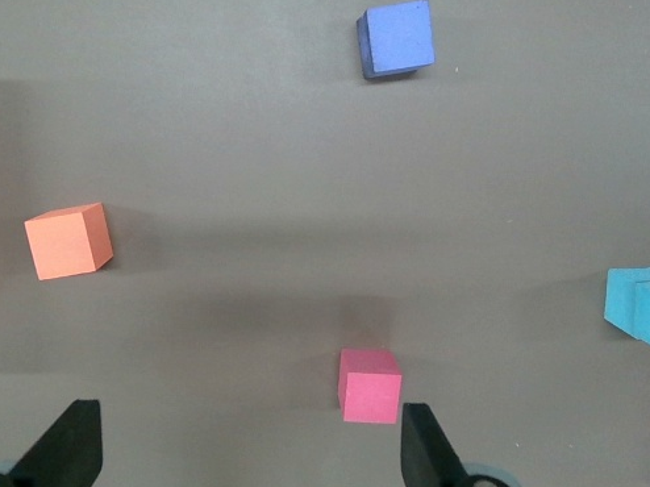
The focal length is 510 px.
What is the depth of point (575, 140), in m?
0.559
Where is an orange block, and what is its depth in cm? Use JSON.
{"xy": [69, 238], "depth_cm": 50.8}
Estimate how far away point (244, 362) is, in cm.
60.4
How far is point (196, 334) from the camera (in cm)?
59.6
